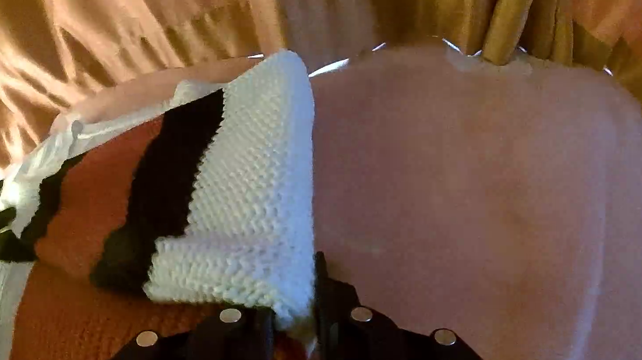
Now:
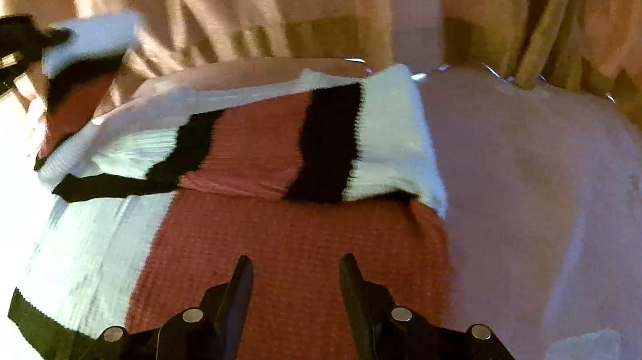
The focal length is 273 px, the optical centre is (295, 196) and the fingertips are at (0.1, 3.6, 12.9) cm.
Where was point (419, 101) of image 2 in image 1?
[304, 103]
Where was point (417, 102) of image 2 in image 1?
[295, 106]
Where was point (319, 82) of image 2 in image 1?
[184, 97]
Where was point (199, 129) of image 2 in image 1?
[60, 181]
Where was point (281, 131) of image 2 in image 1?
[116, 179]
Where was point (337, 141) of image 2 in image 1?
[170, 190]
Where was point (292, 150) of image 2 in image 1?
[118, 207]
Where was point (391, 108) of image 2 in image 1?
[249, 124]
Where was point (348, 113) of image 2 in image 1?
[196, 141]
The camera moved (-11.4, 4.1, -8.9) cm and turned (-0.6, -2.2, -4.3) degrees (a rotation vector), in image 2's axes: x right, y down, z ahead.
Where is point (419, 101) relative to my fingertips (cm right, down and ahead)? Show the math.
In image 1: (304, 103)
Lens distortion: too large to triangulate
Depth by eye: about 24.6 cm
Right of the camera: about 12.7 cm
Down from the camera: about -9.8 cm
Offset = (right, down, depth) - fingertips = (12.7, -9.8, 24.6) - (0.1, 3.6, 12.9) = (12.6, -13.4, 11.7) cm
Would the fingertips close on that exact spot? no
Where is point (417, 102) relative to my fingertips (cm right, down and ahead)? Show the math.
In image 1: (295, 106)
Lens distortion: too large to triangulate
Depth by eye: about 24.4 cm
Right of the camera: about 12.3 cm
Down from the camera: about -9.5 cm
Offset = (right, down, depth) - fingertips = (12.3, -9.5, 24.4) - (0.1, 3.6, 12.9) = (12.2, -13.1, 11.5) cm
Would the fingertips close on that exact spot? no
